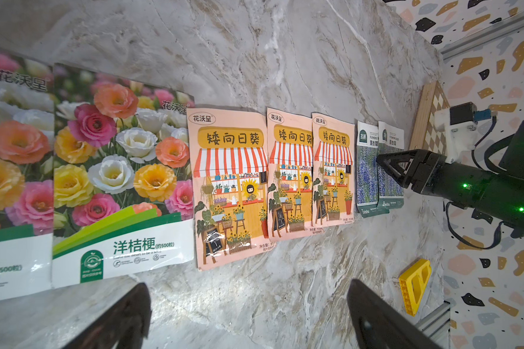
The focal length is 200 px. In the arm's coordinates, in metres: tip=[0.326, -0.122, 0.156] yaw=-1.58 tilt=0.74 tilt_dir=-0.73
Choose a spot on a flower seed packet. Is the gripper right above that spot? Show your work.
Flower seed packet: at (228, 146)
Spot straight below the gripper: (182, 235)
Offset right in the image: about 0.051 m
Offset up in the image: about 0.095 m
Image right, in the arm's axes = (cos(yaw), sin(yaw)) = (cos(-1.58), sin(-1.58)) = (-0.009, -1.000)
Image up, in the arm's axes = (-sin(yaw), cos(yaw)) = (1.000, -0.009)
Move = offset right * image right + offset up * image up = 0.051 * (-0.009, -1.000) + 0.095 * (1.000, -0.009) = (0.095, -0.052) m
Goal = tip + move = (0.326, -0.122) + (0.095, -0.052) = (0.421, -0.174) m
Distance to move = sqrt(0.095^2 + (-0.052)^2) = 0.108 m
Lined up (within 0.02 m)? 0.108 >= 0.02, so no
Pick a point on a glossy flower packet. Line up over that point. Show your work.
Glossy flower packet: at (290, 128)
Spot straight below the gripper: (182, 235)
Offset right in the image: about 0.151 m
Offset up in the image: about 0.131 m
Image right, in the arm's axes = (cos(yaw), sin(yaw)) = (cos(-1.58), sin(-1.58)) = (-0.009, -1.000)
Image up, in the arm's axes = (-sin(yaw), cos(yaw)) = (1.000, -0.009)
Move = offset right * image right + offset up * image up = 0.151 * (-0.009, -1.000) + 0.131 * (1.000, -0.009) = (0.130, -0.152) m
Goal = tip + move = (0.326, -0.122) + (0.130, -0.152) = (0.456, -0.274) m
Distance to move = sqrt(0.130^2 + (-0.152)^2) = 0.200 m
Already lined up (within 0.02 m)? 0.200 >= 0.02, so no
